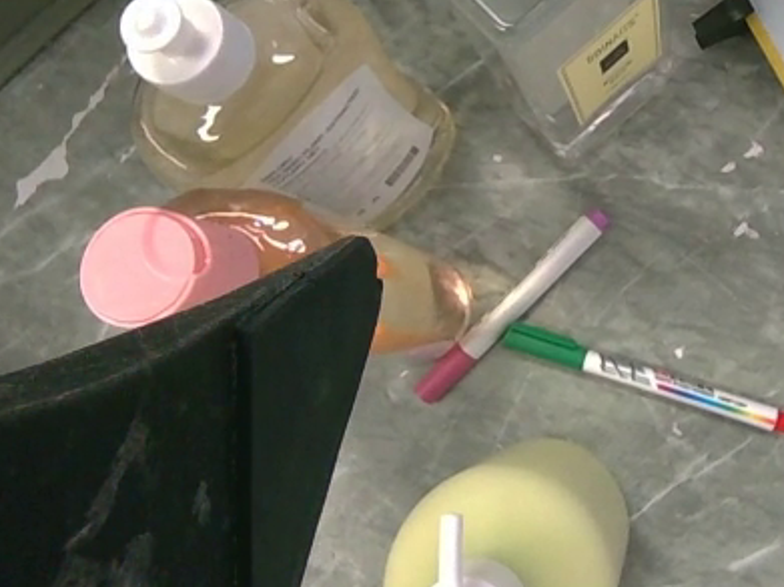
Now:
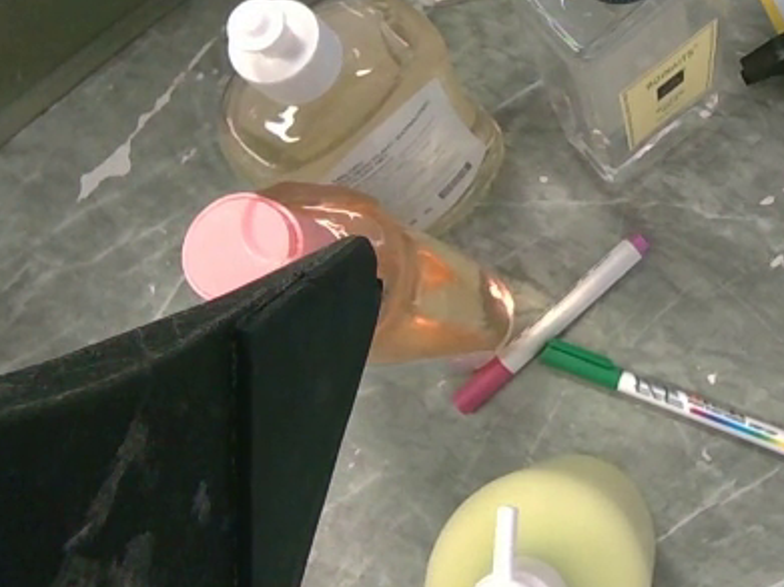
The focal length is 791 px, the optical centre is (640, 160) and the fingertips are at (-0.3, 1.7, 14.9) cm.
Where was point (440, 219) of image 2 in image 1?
[390, 206]
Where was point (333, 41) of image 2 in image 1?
[244, 33]
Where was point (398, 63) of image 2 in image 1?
[321, 51]
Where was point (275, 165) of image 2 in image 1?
[195, 167]
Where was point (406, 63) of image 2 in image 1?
[328, 50]
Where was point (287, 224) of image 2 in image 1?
[193, 238]
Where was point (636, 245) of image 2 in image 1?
[595, 221]
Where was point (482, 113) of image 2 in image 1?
[426, 94]
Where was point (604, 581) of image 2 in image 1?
[565, 577]
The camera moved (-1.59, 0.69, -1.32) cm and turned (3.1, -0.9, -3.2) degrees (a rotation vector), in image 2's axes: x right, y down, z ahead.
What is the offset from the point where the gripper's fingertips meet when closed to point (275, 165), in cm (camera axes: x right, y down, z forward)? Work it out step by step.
Same point in image 1: (195, 167)
Lens distortion: small
Without the rotation = (195, 167) rotated by (-3.1, 0.9, 3.2) degrees = (210, 185)
Disparity in x = 210 - 275 = -65 px
Pixels from centre = 210 - 640 = -430 px
Depth = (focal length * move right - pixels from centre * move ahead) / disparity = (791 * (-1.59) - (-430) * (-1.32)) / (-65) = (-1257.69 - 567.6) / (-65) = -1825.29 / (-65) = 28.1 cm
Right of the camera = (x - centre x) * depth / focal length = (275 - 640) * 28.1 / 791 = -13.0 cm
Down from the camera = (y - centre y) * depth / focal length = (165 - 160) * 28.1 / 791 = 0.2 cm
Offset = (right, down, depth) - fingertips = (-13.0, 0.2, 28.1) - (-0.3, 1.7, 14.9) = (-12.7, -1.5, 13.2) cm
Would the fingertips close on that exact spot? no
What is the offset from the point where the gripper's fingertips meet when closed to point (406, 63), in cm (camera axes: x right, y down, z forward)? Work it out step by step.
Same point in image 1: (328, 50)
Lens distortion: small
Without the rotation = (328, 50) rotated by (-3.1, 0.9, 3.2) degrees = (350, 77)
Disparity in x = 350 - 406 = -56 px
Pixels from centre = 350 - 640 = -290 px
Depth = (focal length * move right - pixels from centre * move ahead) / disparity = (791 * (-1.59) - (-290) * (-1.32)) / (-56) = (-1257.69 - 382.8) / (-56) = -1640.49 / (-56) = 29.3 cm
Right of the camera = (x - centre x) * depth / focal length = (406 - 640) * 29.3 / 791 = -8.7 cm
Down from the camera = (y - centre y) * depth / focal length = (63 - 160) * 29.3 / 791 = -3.6 cm
Offset = (right, down, depth) - fingertips = (-8.7, -3.6, 29.3) - (-0.3, 1.7, 14.9) = (-8.4, -5.3, 14.4) cm
Would the fingertips close on that exact spot? no
